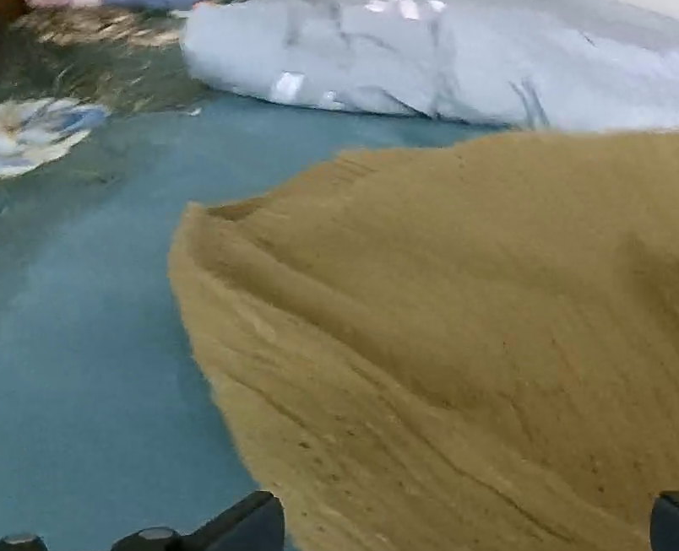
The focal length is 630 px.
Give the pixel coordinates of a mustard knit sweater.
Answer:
(514, 337)

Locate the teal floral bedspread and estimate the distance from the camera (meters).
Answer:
[41, 329], 0.312 meters

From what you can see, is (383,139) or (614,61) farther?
(614,61)

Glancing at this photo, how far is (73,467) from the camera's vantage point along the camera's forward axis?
9.37 inches

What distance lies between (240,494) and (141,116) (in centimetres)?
44.5

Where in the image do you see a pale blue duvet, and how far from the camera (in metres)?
(506, 42), 0.582 metres

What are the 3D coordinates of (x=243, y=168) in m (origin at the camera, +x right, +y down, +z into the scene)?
(-0.076, -0.084, 0.486)

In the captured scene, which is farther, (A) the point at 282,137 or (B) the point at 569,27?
(B) the point at 569,27

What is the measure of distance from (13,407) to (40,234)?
6.58 inches

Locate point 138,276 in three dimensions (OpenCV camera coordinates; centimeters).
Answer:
(-11.8, -0.2, 35.7)

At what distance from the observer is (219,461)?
0.810 feet

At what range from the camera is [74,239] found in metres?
0.391

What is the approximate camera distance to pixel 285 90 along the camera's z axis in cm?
57.9

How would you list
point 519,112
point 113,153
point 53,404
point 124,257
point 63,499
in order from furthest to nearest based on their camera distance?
1. point 519,112
2. point 113,153
3. point 124,257
4. point 53,404
5. point 63,499

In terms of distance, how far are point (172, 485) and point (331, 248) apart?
159 mm

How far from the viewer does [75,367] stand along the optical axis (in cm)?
29.0

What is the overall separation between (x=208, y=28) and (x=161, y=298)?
0.338 metres

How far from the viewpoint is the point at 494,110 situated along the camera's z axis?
1.865 feet

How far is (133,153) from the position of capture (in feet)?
1.658

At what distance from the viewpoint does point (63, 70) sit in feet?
2.323
